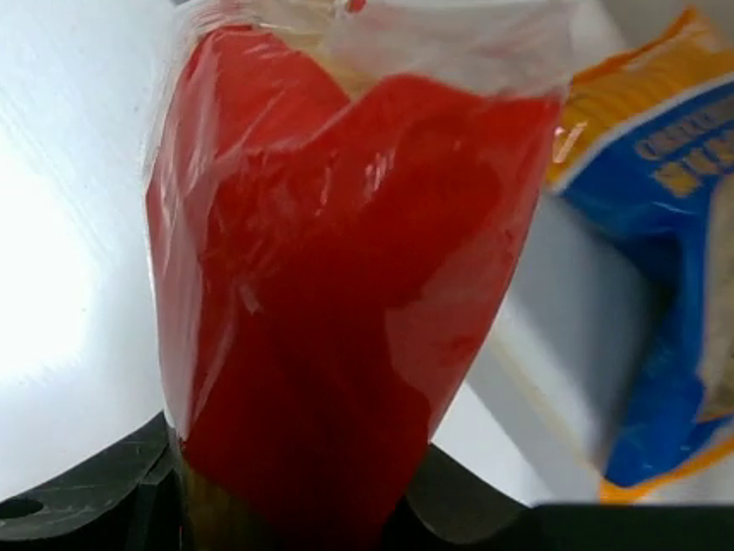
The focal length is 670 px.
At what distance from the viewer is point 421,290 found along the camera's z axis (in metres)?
0.073

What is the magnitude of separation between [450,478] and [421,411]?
0.013m

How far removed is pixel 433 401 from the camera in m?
0.081

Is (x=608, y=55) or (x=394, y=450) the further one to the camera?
(x=608, y=55)

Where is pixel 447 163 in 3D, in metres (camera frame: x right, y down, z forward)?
(0.008, -0.012, 0.071)

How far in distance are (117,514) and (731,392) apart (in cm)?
35.2

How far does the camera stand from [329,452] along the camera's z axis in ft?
0.256

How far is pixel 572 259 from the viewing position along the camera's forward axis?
0.386 meters

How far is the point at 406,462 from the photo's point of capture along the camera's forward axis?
0.273ft

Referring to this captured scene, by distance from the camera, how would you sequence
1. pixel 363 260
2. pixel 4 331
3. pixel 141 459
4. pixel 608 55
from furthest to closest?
pixel 608 55 > pixel 4 331 > pixel 141 459 > pixel 363 260

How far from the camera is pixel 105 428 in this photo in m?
0.330

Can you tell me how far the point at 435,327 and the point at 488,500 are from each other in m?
0.022

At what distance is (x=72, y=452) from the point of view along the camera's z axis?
0.321m

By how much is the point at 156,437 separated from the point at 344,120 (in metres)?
0.059

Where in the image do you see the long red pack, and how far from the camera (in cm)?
(336, 271), 7.0 cm

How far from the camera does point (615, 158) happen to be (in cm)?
31.9

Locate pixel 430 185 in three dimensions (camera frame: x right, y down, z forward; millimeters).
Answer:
(6, -9, 71)

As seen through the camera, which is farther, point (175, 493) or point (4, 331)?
point (4, 331)
